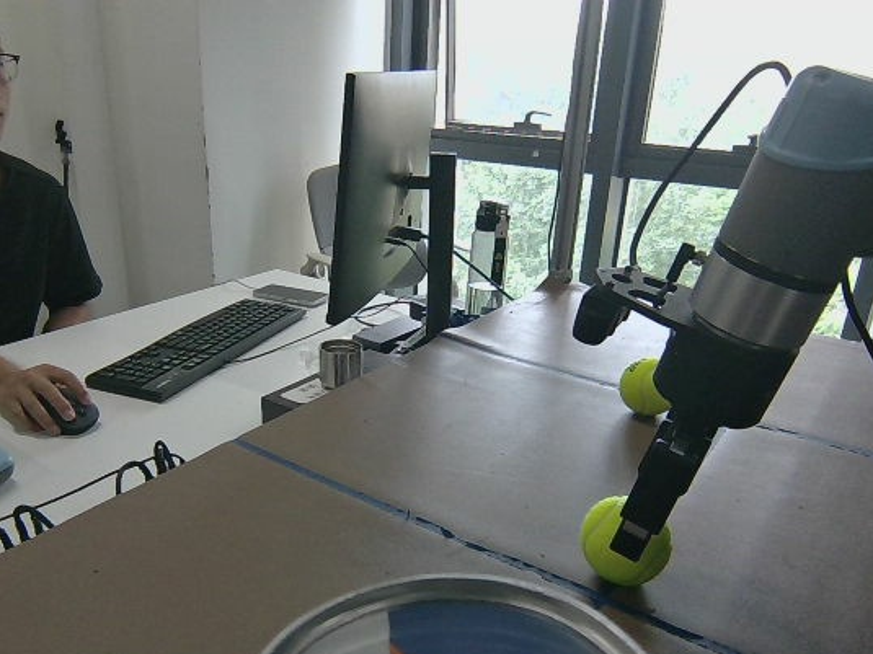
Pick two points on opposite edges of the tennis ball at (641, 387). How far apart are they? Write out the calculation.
Real size: about 6.1 cm
Edges: (634, 363), (649, 415)
Size in the image = sqrt((649 - 634)^2 + (415 - 363)^2) = 54 px
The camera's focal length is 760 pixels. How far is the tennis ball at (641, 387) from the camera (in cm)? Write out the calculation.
Depth = focal length * real size / size in the image = 760 * 6.1 / 54 = 85.9 cm
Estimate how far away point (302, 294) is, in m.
1.57
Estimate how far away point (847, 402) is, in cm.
92.5
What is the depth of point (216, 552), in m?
0.61
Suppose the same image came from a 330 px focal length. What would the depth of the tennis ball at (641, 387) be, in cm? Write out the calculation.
Depth = focal length * real size / size in the image = 330 * 6.1 / 54 = 37.3 cm
